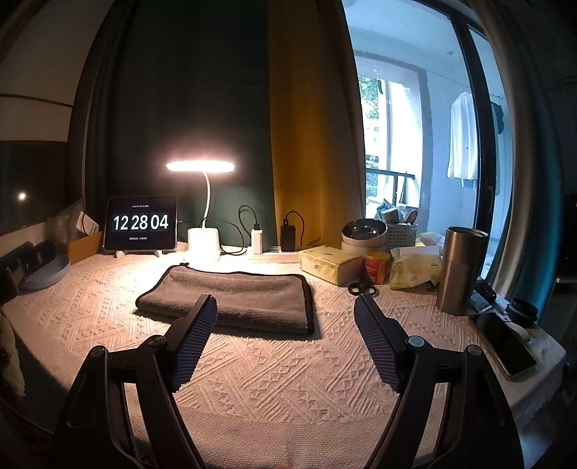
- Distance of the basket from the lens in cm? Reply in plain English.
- Seen from the camera, the basket lies at a depth of 54.1 cm.
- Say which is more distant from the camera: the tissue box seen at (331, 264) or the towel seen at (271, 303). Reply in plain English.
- In this photo, of the tissue box seen at (331, 264) and the towel seen at (271, 303), the more distant one is the tissue box.
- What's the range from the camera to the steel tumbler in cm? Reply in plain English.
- From where the picture was taken, the steel tumbler is about 28.1 cm away.
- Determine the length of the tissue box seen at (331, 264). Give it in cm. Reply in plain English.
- Measured along its longest side, the tissue box seen at (331, 264) is about 15.1 cm.
